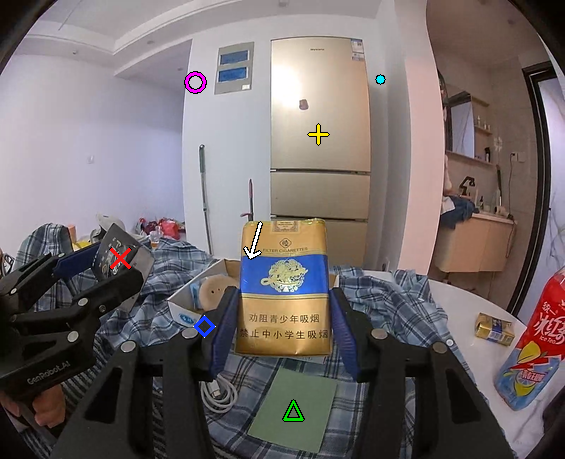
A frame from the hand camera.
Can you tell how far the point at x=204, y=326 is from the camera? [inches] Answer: Roughly 3.2 inches.
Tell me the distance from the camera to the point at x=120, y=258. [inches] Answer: The depth is 4.6 inches.
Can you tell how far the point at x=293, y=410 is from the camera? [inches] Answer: Approximately 6.6 inches.
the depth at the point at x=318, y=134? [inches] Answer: 39.6 inches.
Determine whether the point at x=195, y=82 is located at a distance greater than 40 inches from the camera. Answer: Yes.
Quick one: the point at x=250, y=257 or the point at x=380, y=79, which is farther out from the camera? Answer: The point at x=380, y=79.
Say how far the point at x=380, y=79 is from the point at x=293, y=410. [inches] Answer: It's about 76.6 inches.
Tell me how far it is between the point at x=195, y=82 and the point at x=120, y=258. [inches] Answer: About 80.8 inches.
